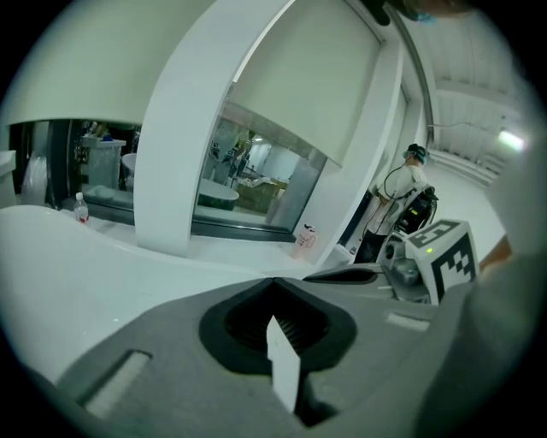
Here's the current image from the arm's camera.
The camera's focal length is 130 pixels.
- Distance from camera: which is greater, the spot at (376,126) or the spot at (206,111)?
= spot at (376,126)
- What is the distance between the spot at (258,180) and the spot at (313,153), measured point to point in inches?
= 18.0
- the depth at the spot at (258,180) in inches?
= 34.1
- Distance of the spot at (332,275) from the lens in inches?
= 6.3
